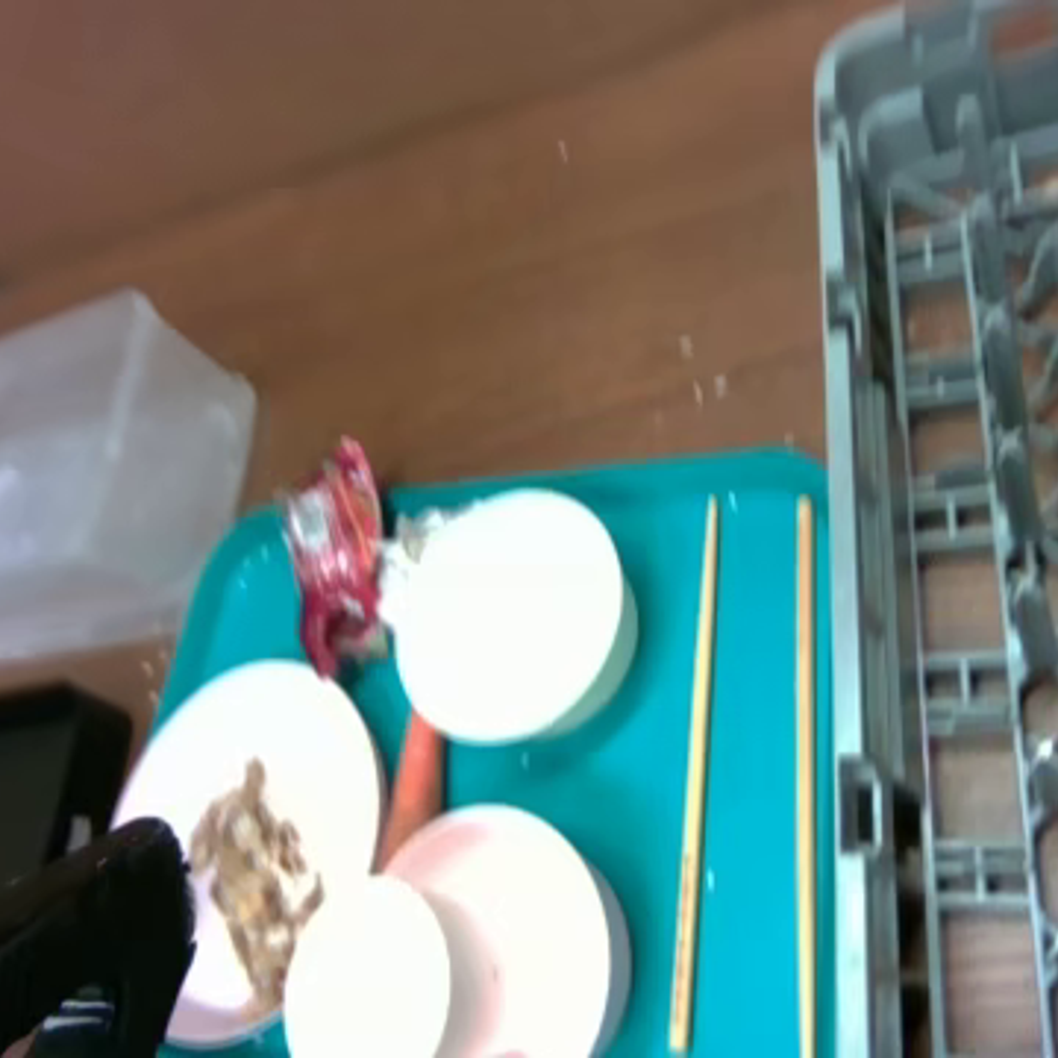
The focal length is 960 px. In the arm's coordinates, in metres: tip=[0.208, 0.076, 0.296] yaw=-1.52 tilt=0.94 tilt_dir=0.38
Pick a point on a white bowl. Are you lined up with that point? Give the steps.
White bowl: at (518, 621)
Spot straight below the gripper: (974, 946)
Gap right in the image ≈ -0.178 m
Gap up in the image ≈ 0.137 m
Image right, in the arm's axes = (cos(yaw), sin(yaw)) = (cos(-1.52), sin(-1.52)) = (0.051, -0.999)
Image up, in the arm's axes = (-sin(yaw), cos(yaw)) = (0.999, 0.051)
Move = gap right × image right + gap up × image up = -0.178 × (0.051, -0.999) + 0.137 × (0.999, 0.051) = (0.128, 0.185) m
Target = tip + move = (0.208, 0.076) + (0.128, 0.185) = (0.336, 0.261) m
Length of the move = √(0.128² + 0.185²) = 0.225 m
Lined up (within 0.02 m)? 0.225 ≥ 0.02, so no
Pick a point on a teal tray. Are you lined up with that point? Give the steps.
Teal tray: at (598, 780)
Spot straight below the gripper: (974, 946)
Gap right in the image ≈ -0.157 m
Gap up in the image ≈ 0.071 m
Image right, in the arm's axes = (cos(yaw), sin(yaw)) = (cos(-1.52), sin(-1.52)) = (0.051, -0.999)
Image up, in the arm's axes = (-sin(yaw), cos(yaw)) = (0.999, 0.051)
Move = gap right × image right + gap up × image up = -0.157 × (0.051, -0.999) + 0.071 × (0.999, 0.051) = (0.063, 0.160) m
Target = tip + move = (0.208, 0.076) + (0.063, 0.160) = (0.271, 0.236) m
Length of the move = √(0.063² + 0.160²) = 0.172 m
Lined up (within 0.02 m)? 0.172 ≥ 0.02, so no
